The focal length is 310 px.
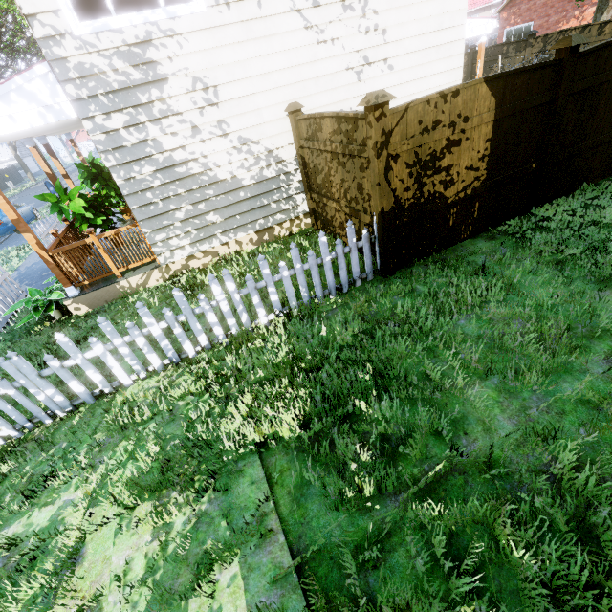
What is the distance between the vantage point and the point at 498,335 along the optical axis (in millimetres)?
3598

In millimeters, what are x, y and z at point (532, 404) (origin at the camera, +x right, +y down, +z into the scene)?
(2129, 923, 2881)

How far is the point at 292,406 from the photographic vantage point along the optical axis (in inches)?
132

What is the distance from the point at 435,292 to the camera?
177 inches

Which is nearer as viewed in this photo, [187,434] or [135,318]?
[187,434]

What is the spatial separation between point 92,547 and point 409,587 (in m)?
2.66

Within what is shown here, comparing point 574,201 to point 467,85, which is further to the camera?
point 574,201

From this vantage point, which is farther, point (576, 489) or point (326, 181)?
point (326, 181)

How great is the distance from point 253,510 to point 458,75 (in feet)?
30.9

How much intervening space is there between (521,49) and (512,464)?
59.3 ft

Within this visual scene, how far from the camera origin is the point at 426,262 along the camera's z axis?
5.18m

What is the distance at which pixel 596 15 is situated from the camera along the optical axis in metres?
13.1

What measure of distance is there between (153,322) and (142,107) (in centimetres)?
389

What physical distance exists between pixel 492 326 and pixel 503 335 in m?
0.17

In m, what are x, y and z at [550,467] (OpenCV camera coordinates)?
(1.95, 1.29, 2.45)

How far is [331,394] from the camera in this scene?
3295 mm

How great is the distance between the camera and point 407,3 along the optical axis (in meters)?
6.05

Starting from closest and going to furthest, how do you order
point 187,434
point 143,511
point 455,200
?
1. point 143,511
2. point 187,434
3. point 455,200

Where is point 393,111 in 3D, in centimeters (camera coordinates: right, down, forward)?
(109, -243, 382)

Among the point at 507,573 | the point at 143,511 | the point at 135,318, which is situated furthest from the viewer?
the point at 135,318

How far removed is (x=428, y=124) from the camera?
4.12 meters

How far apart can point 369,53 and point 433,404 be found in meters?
6.87

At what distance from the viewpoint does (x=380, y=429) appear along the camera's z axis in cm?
295
